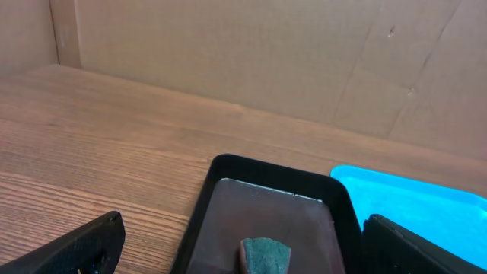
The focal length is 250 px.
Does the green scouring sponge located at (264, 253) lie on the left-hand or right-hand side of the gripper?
Pretty sure it's right.

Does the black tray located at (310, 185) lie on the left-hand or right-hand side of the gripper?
Pretty sure it's right.

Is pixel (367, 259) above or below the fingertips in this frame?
In the frame, pixel (367, 259) is below the fingertips.

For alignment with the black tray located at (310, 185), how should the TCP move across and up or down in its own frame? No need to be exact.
The gripper should go 9 centimetres right and 15 centimetres down.

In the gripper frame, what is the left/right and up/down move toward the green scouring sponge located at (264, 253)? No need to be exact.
Go 2 centimetres right and 14 centimetres down.

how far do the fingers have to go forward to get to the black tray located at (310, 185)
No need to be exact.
Still 22 centimetres.

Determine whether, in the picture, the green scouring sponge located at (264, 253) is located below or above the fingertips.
The green scouring sponge located at (264, 253) appears below the fingertips in the picture.

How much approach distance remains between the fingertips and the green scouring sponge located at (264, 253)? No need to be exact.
10 centimetres forward.

